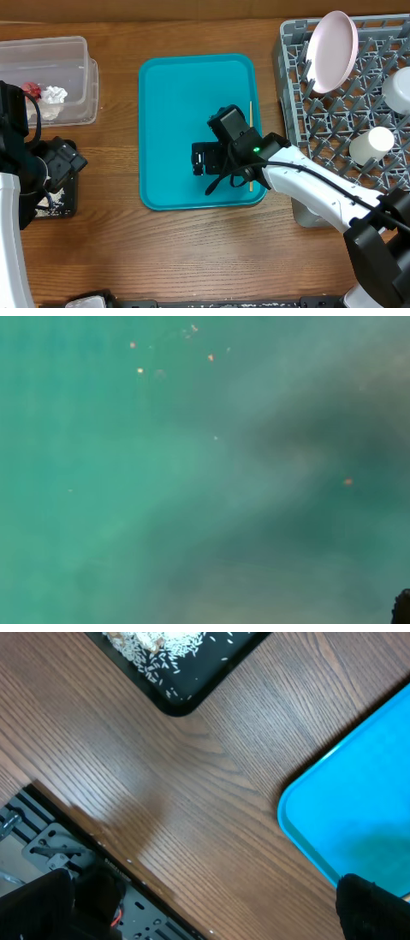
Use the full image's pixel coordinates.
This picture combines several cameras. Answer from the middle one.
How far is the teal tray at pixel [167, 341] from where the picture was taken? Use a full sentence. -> The picture puts the teal tray at pixel [167, 341] at a depth of 16.1 centimeters.
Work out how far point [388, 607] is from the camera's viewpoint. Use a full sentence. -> Point [388, 607] lies at roughly 14.3 centimeters from the camera.
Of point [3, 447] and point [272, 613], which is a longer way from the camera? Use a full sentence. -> Depth comparison of point [3, 447] and point [272, 613]: the farther is point [3, 447].
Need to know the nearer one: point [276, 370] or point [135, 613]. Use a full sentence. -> Of point [276, 370] and point [135, 613], the camera is closer to point [276, 370].
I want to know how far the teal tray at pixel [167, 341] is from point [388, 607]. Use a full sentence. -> The distance separating the teal tray at pixel [167, 341] and point [388, 607] is roughly 12.2 centimeters.
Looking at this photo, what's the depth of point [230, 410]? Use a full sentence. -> The distance between the lens and point [230, 410] is 15.5 centimeters.
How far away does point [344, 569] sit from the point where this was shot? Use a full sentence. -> The depth at point [344, 569] is 14.7 centimeters.
